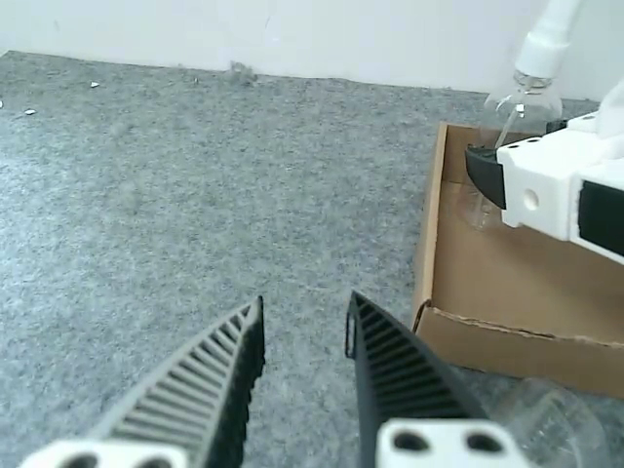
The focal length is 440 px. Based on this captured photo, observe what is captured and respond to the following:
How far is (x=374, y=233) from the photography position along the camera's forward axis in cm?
30.2

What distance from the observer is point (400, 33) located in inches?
16.85

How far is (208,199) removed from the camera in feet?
1.035

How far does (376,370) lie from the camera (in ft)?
0.328

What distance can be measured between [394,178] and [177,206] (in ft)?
0.536

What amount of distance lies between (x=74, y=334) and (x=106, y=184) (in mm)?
125

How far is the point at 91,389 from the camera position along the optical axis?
23.4cm

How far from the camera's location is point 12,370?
24.4 centimetres

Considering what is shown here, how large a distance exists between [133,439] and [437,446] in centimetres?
5.2

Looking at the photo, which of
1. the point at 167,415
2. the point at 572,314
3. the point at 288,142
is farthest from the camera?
the point at 288,142

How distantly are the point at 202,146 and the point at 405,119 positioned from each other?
17.9cm

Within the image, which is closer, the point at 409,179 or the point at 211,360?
the point at 211,360

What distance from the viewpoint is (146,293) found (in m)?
0.269

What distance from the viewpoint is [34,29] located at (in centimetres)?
49.0

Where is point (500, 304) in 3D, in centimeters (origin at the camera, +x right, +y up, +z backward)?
(11.1, -3.9, -25.9)

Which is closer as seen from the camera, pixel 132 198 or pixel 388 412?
pixel 388 412

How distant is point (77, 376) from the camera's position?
0.239m

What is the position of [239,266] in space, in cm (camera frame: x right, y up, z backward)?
(-4.5, -1.8, -27.7)

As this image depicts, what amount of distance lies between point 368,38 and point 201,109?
18.3 cm

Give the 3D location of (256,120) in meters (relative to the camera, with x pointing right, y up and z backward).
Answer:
(-0.046, 0.100, -0.375)

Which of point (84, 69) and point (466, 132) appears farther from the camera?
point (84, 69)

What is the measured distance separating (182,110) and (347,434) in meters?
0.297

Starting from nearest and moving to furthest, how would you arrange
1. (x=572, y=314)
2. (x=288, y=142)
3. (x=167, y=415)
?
(x=167, y=415) → (x=572, y=314) → (x=288, y=142)
